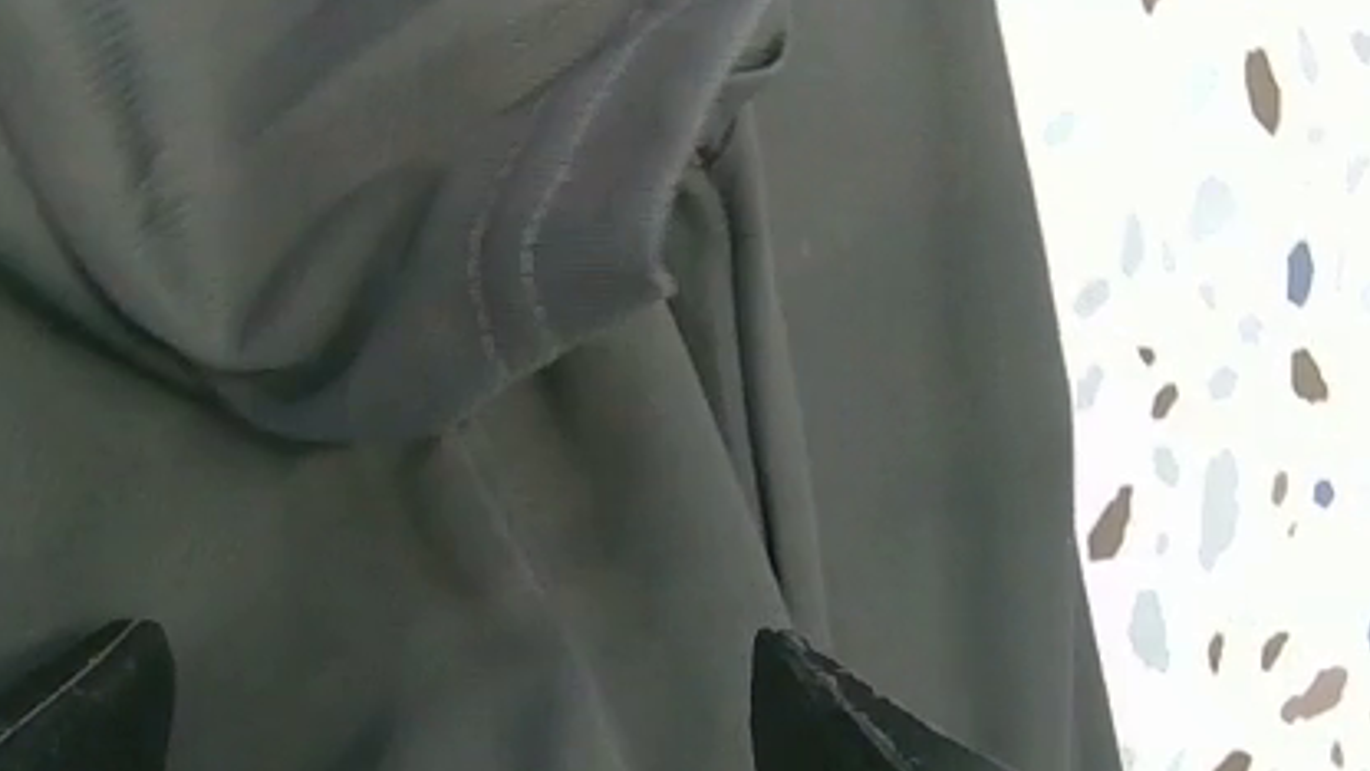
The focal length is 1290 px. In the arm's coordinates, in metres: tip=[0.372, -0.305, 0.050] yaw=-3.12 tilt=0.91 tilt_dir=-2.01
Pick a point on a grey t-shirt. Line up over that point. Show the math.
Grey t-shirt: at (446, 136)
Going straight down, the gripper lands at: (351, 609)
Error right in the picture ≈ 0.008 m
Error up in the picture ≈ 0.064 m
Picture right, in the arm's axes = (cos(yaw), sin(yaw)) = (cos(-3.12), sin(-3.12)) = (-1.000, -0.022)
Picture up, in the arm's axes = (-sin(yaw), cos(yaw)) = (0.022, -1.000)
Move = error right * picture right + error up * picture up = 0.008 * (-1.000, -0.022) + 0.064 * (0.022, -1.000) = (-0.007, -0.064) m
New position = tip + move = (0.372, -0.305) + (-0.007, -0.064) = (0.365, -0.369) m
Distance to move = sqrt((-0.007)^2 + (-0.064)^2) = 0.064 m
Lined up to begin with (within 0.02 m)? 0.064 >= 0.02, so no
